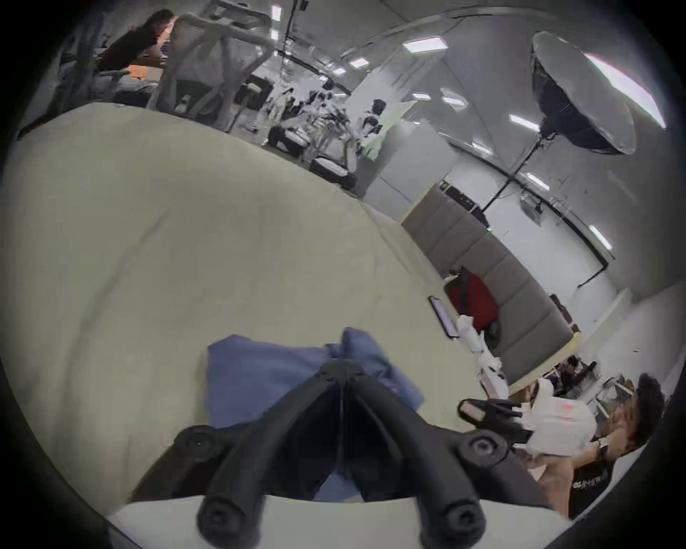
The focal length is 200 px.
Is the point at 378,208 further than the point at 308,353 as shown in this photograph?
Yes

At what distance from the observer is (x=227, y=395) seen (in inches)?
5.27

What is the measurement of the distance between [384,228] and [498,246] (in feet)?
1.82

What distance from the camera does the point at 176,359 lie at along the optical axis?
0.433ft

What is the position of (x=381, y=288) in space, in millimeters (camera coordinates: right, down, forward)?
(90, 32, 476)

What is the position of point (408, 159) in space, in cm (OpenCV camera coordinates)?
(98.9, -178.2, 270.3)

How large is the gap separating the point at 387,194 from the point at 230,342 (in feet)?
10.92

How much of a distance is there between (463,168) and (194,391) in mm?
8349

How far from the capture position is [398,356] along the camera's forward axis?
334mm

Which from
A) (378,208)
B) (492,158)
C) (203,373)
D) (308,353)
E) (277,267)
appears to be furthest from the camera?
(492,158)

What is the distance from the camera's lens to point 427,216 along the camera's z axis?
1109mm

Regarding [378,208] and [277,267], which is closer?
[277,267]

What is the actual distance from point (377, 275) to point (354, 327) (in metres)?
0.22

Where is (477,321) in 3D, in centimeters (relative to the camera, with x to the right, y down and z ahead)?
(53.4, 18.3, 68.6)

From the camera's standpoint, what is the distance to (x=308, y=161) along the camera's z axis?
315.9 centimetres

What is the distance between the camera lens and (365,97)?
4003 millimetres

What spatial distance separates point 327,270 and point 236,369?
0.849ft

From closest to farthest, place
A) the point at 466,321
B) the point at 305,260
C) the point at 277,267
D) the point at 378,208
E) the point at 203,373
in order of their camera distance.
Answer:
the point at 203,373 → the point at 277,267 → the point at 305,260 → the point at 466,321 → the point at 378,208

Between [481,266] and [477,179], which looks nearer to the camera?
[481,266]

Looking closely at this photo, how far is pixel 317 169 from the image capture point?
2549 millimetres

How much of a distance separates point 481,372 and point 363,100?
605.9cm

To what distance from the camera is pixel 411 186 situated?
9.903 feet

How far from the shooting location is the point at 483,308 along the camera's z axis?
2.247 ft
